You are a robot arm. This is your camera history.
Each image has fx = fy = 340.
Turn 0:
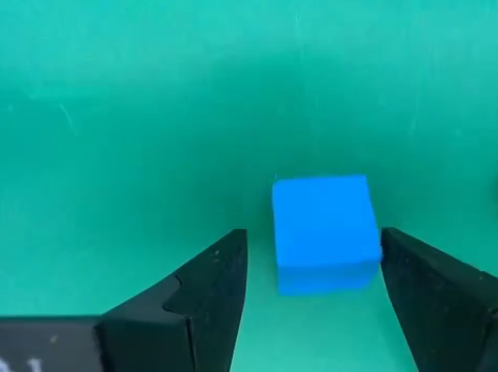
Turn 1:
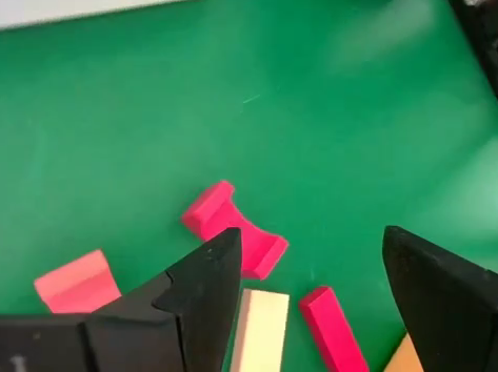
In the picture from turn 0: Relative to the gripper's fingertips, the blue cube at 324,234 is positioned 0.2 centimeters to the right, 1.2 centimeters up and 1.4 centimeters back.
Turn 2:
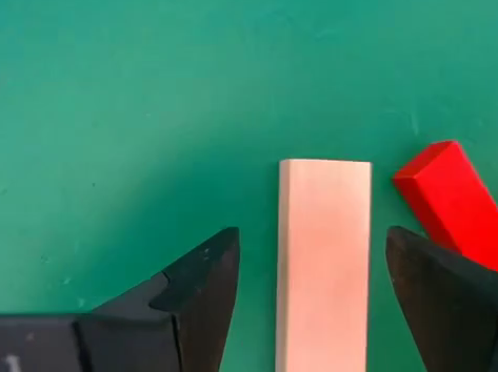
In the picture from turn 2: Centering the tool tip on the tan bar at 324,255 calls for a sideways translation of 0.5 centimeters to the right.
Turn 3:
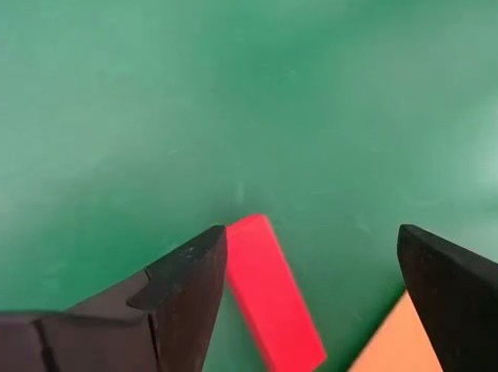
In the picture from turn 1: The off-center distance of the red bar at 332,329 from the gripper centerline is 2.7 centimeters to the right.
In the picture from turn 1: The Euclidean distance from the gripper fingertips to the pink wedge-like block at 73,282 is 12.1 centimeters.
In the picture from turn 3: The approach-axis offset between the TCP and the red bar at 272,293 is 2.7 centimeters.
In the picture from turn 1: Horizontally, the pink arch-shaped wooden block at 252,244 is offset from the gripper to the left.
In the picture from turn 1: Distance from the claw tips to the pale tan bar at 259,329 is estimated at 13.5 centimeters.
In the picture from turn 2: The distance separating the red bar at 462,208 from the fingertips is 6.3 centimeters.
